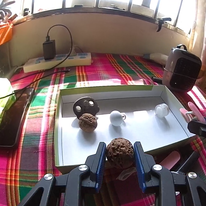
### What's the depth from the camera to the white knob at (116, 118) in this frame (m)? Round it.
Approx. 0.19 m.

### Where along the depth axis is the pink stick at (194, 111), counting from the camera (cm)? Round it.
Approx. 12 cm.

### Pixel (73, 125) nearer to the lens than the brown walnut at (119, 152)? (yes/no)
No.

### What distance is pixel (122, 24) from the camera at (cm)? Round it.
Approx. 43 cm.

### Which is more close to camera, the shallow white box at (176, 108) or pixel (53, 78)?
The shallow white box at (176, 108).

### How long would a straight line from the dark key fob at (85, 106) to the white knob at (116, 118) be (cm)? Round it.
Approx. 6 cm.

